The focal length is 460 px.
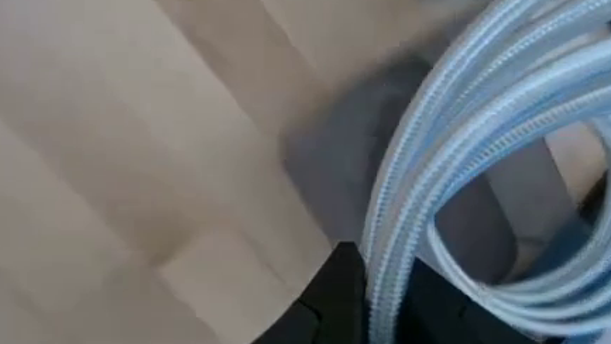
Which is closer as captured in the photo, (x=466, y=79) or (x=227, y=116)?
(x=466, y=79)

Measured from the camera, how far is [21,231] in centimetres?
21.9

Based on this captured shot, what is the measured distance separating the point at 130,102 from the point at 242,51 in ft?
0.214

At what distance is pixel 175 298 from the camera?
0.242m

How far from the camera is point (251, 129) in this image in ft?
0.848

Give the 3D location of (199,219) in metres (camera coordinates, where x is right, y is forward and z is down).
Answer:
(-0.056, 0.248, 0.025)

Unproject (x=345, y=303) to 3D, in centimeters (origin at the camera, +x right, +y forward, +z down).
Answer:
(0.6, 7.3, 2.1)

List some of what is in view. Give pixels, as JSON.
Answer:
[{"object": "white braided cable coil", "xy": [543, 89]}]

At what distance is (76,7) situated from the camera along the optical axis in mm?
229

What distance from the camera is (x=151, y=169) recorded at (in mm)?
239

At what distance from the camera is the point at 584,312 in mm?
233

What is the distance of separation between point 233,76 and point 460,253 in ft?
0.607

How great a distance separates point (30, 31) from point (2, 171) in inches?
2.61

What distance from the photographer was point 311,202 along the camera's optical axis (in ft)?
0.887

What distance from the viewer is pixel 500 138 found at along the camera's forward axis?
0.278ft

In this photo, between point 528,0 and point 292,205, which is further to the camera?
point 292,205

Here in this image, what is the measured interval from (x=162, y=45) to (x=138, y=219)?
90 mm
